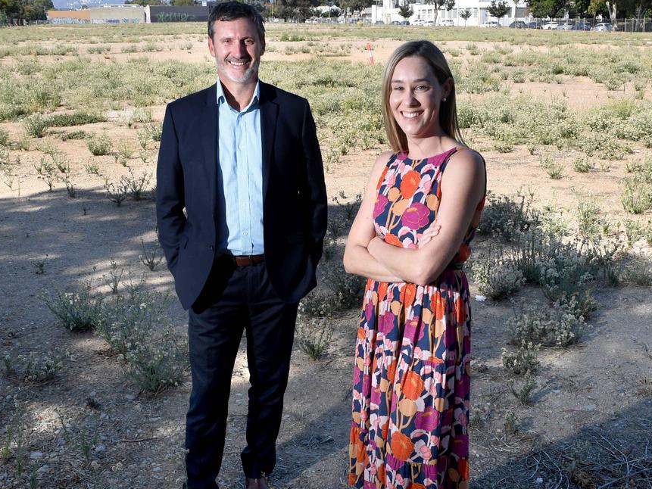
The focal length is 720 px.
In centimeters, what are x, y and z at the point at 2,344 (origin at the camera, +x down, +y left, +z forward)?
(74, 238, 530)

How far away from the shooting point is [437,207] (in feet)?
8.36

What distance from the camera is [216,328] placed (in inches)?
122

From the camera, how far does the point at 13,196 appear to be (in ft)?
30.7

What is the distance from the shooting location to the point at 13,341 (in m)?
5.37

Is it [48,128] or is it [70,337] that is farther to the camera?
[48,128]

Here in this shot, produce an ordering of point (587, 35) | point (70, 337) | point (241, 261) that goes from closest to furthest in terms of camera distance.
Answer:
point (241, 261) → point (70, 337) → point (587, 35)

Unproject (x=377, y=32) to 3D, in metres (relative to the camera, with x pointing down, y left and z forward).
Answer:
(-16.41, -3.99, 55.42)

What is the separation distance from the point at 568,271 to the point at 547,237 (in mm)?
1147

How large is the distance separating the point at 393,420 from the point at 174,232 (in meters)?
1.26

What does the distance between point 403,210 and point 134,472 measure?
2252mm

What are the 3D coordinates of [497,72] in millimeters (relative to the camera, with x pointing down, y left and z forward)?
(-5927, -5888, 24557)

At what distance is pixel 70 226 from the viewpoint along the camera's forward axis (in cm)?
815

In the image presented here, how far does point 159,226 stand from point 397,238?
116 centimetres

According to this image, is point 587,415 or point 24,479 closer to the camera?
point 24,479

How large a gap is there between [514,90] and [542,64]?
7.39 meters

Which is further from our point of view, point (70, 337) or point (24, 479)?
point (70, 337)

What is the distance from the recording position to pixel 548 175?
1032 cm

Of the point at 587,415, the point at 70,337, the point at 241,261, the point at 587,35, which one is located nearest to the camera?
the point at 241,261

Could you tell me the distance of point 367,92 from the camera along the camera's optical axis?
17.6 m

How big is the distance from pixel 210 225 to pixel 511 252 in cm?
478

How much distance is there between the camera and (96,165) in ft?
35.5

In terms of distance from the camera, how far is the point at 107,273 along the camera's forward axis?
678 centimetres
